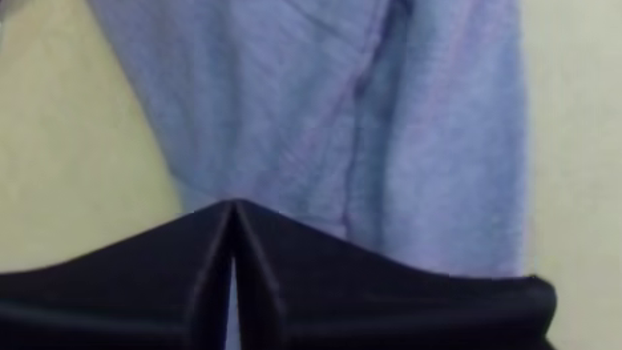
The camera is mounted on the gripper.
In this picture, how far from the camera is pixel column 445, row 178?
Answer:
Looks like 5.9 in.
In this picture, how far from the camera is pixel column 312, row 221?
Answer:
Looks like 5.8 in.
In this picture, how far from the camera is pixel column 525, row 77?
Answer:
Looks like 6.8 in.
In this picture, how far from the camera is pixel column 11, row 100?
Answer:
Looks like 8.1 in.
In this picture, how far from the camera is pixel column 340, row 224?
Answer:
Looks like 5.8 in.
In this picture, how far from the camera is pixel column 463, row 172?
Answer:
Looks like 5.9 in.
